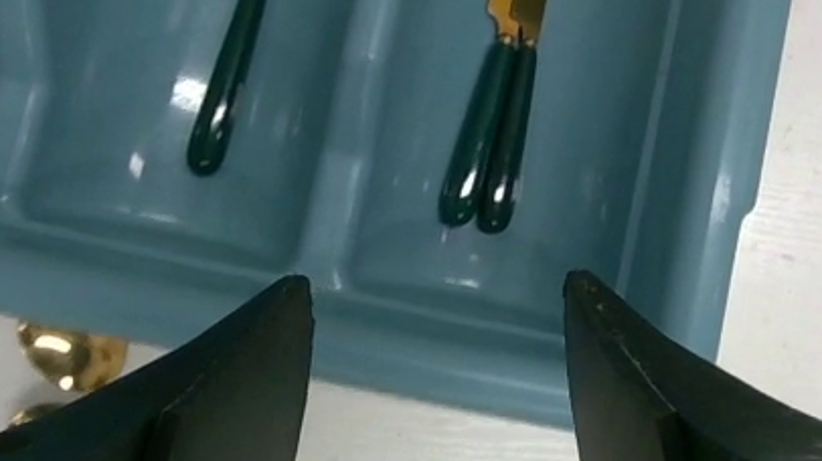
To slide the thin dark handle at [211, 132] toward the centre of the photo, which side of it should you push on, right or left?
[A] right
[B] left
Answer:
[B]
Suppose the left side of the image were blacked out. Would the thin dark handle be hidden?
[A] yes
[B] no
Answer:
[A]
